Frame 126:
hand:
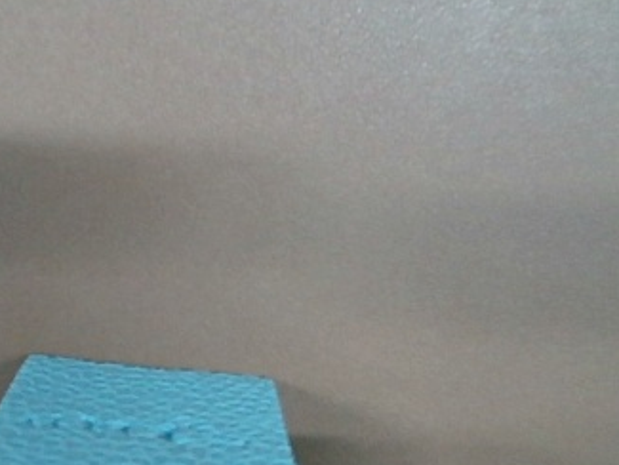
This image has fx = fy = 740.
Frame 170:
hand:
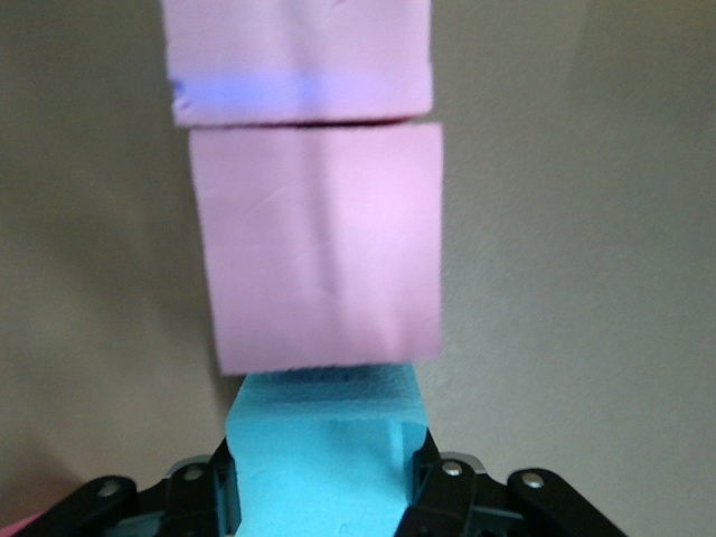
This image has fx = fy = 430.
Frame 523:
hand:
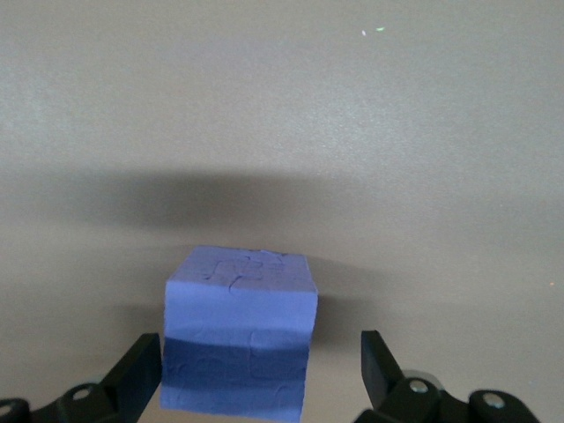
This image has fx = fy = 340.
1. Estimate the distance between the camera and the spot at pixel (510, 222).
It's roughly 18.9 cm from the lens.
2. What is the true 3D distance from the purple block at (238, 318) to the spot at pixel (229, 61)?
Looks like 12.7 cm.
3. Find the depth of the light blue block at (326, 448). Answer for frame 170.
Estimated at 11.7 cm.
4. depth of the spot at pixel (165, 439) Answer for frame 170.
That's 18.5 cm.
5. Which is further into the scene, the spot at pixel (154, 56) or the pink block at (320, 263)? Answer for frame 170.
the spot at pixel (154, 56)
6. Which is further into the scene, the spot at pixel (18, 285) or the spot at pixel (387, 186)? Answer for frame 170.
The spot at pixel (18, 285) is further away.
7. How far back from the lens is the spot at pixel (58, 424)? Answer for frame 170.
17.8 cm or so.
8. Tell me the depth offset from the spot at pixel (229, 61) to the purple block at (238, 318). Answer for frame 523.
Approximately -4.1 cm.
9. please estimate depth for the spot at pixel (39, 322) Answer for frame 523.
About 19.5 cm.
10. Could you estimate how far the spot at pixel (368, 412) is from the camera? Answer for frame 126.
About 18.1 cm.
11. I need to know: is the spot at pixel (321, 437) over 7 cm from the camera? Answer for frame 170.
Yes.
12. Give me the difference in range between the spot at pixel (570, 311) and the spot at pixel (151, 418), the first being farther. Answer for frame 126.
3.8 cm more distance.
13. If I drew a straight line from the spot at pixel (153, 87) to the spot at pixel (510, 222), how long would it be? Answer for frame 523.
approx 20.7 cm
